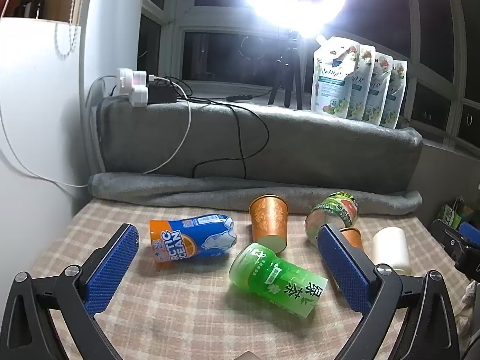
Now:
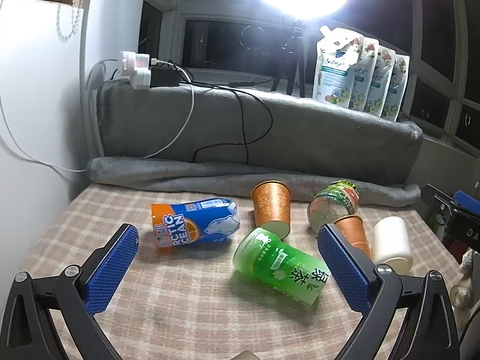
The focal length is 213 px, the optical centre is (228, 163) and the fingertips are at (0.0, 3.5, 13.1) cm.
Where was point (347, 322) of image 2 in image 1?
[343, 334]
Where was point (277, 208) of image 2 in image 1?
[273, 223]
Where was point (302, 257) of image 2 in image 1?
[296, 272]
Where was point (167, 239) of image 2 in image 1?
[165, 254]
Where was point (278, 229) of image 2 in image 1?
[274, 244]
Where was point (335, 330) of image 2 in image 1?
[331, 342]
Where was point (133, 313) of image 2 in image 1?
[132, 325]
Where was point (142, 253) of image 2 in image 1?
[142, 268]
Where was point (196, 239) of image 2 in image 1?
[194, 254]
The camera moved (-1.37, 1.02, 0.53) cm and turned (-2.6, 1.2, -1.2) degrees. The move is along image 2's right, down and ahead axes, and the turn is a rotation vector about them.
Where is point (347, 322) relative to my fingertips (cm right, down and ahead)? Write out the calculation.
Same point in image 1: (343, 334)
Lens distortion: too large to triangulate
Depth ~ 18.5 cm
Right of the camera ~ 15.3 cm
Down from the camera ~ 20.6 cm
Offset = (right, down, depth) - fingertips = (15.3, 20.6, 18.5) - (0.0, 3.5, 13.1) = (15.3, 17.1, 5.4) cm
Between the fingers? no
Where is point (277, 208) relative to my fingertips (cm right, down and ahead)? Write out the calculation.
Same point in image 1: (273, 223)
Lens distortion: small
Corrected for the turn = (273, 223) rotated by (2.6, -1.2, 1.2) degrees = (267, 213)
Shift in x = 267 - 277 = -10 px
Pixels from centre = 267 - 228 = 39 px
Depth = (focal length * move right - pixels from centre * move ahead) / shift = (213 * (-1.37) - 39 * 0.53) / (-10) = (-291.81 - 20.67) / (-10) = -312.48 / (-10) = 31.2 cm
Right of the camera ~ 7.3 cm
Down from the camera ~ 6.9 cm
Offset = (right, down, depth) - fingertips = (7.3, 6.9, 31.2) - (0.0, 3.5, 13.1) = (7.3, 3.4, 18.1) cm
Between the fingers? no
